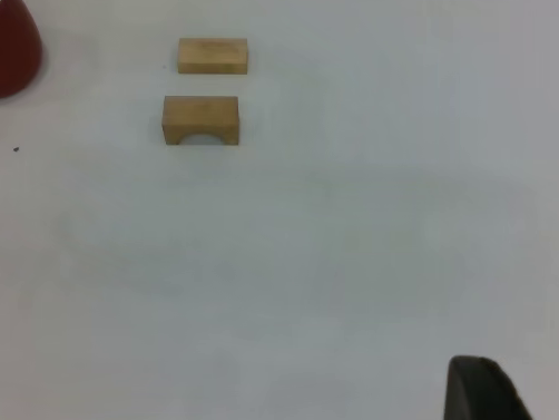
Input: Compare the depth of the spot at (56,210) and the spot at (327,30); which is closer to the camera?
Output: spot at (56,210)
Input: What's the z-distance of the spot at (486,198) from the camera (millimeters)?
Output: 554
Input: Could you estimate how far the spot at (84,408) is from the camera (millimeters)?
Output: 457
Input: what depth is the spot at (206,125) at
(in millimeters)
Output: 553
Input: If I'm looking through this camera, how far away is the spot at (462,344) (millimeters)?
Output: 491
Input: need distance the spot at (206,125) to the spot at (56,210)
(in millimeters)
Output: 137
